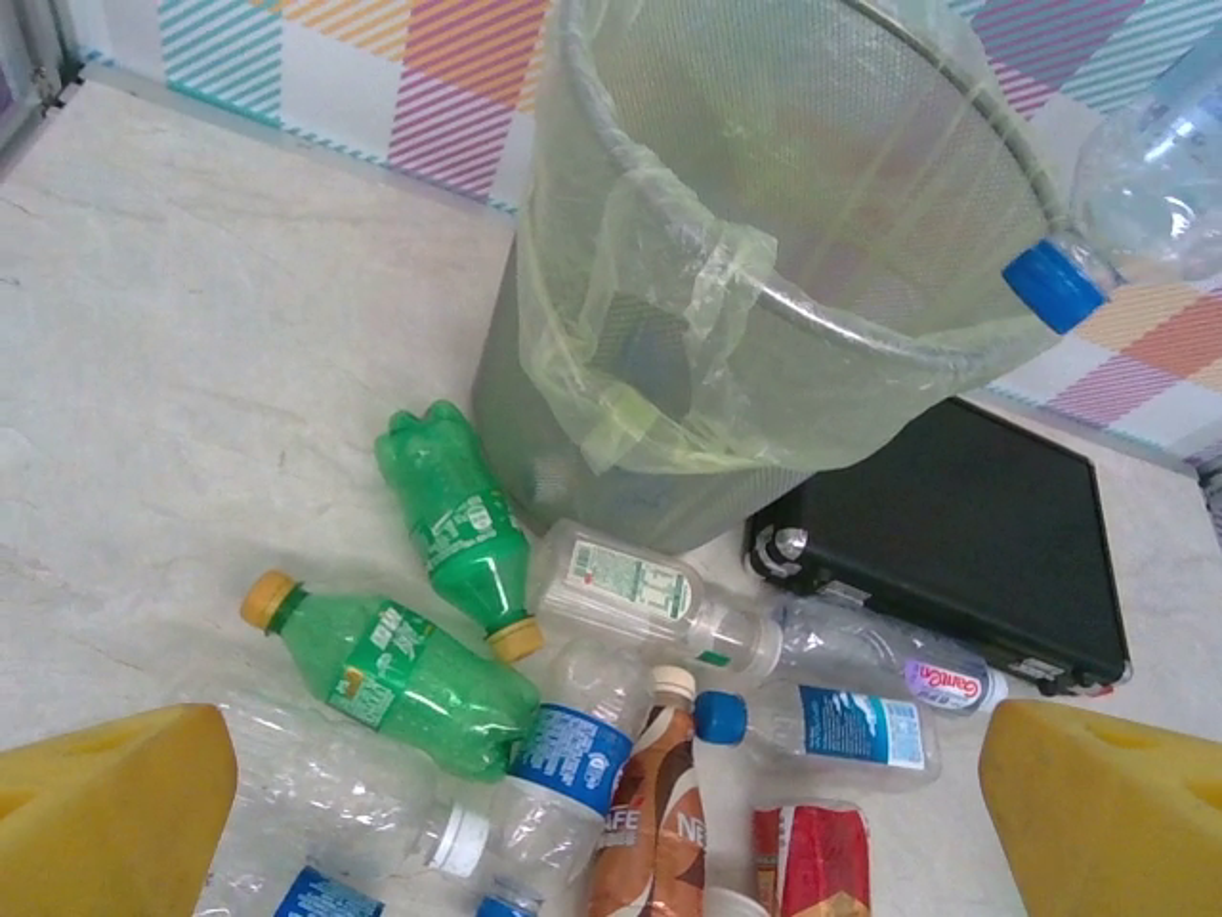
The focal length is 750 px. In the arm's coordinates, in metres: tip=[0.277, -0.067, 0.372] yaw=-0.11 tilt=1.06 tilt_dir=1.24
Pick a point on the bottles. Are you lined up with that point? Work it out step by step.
Bottles: at (411, 679)
Where the gripper would land, going straight down: (345, 881)
Gap right in the picture ≈ 0.014 m
Gap up in the picture ≈ 0.088 m
Picture right, in the arm's axes = (cos(yaw), sin(yaw)) = (cos(-0.11), sin(-0.11)) = (0.994, -0.110)
Picture up, in the arm's axes = (-sin(yaw), cos(yaw)) = (0.110, 0.994)
Move = gap right × picture right + gap up × picture up = 0.014 × (0.994, -0.110) + 0.088 × (0.110, 0.994) = (0.024, 0.086) m
Goal = tip + move = (0.277, -0.067) + (0.024, 0.086) = (0.301, 0.019) m
Length of the move = √(0.024² + 0.086²) = 0.089 m
Lined up (within 0.02 m)? 0.089 ≥ 0.02, so no
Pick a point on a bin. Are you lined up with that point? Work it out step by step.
Bin: at (631, 287)
Where the gripper would land, going straight down: (345, 881)
Gap right in the picture ≈ 0.050 m
Gap up in the picture ≈ 0.186 m
Picture right, in the arm's axes = (cos(yaw), sin(yaw)) = (cos(-0.11), sin(-0.11)) = (0.994, -0.110)
Picture up, in the arm's axes = (-sin(yaw), cos(yaw)) = (0.110, 0.994)
Move = gap right × picture right + gap up × picture up = 0.050 × (0.994, -0.110) + 0.186 × (0.110, 0.994) = (0.070, 0.179) m
Goal = tip + move = (0.277, -0.067) + (0.070, 0.179) = (0.347, 0.112) m
Length of the move = √(0.070² + 0.179²) = 0.192 m
Lined up (within 0.02 m)? 0.192 ≥ 0.02, so no
